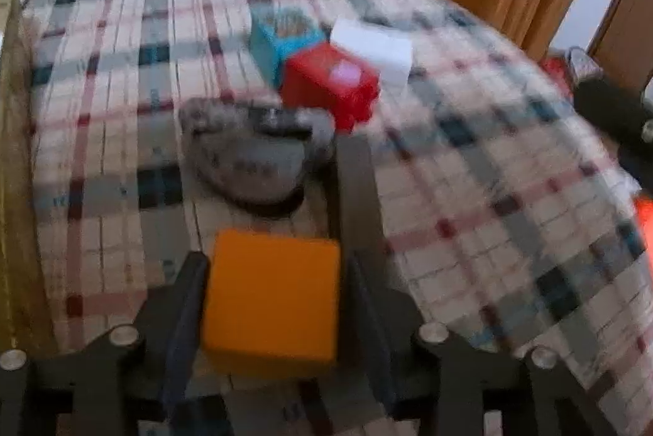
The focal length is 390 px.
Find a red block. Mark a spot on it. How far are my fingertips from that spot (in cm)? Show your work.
Where the fingertips would meet: at (274, 265), depth: about 13.1 cm
Red block: at (327, 77), depth: about 18.2 cm
Forward = object depth - fingertip depth = 18.2 - 13.1 = 5.1 cm
Right of the fingertips: about 2.5 cm
Down from the fingertips: about -7.8 cm
Distance = sqrt(forward^2 + right^2 + down^2) = sqrt(5.1^2 + 2.5^2 + (-7.8)^2) = 9.6 cm
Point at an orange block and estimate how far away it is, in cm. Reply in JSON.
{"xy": [271, 307], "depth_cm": 10.3}
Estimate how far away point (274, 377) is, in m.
0.12
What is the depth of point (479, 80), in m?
0.24
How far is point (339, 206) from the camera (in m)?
0.15
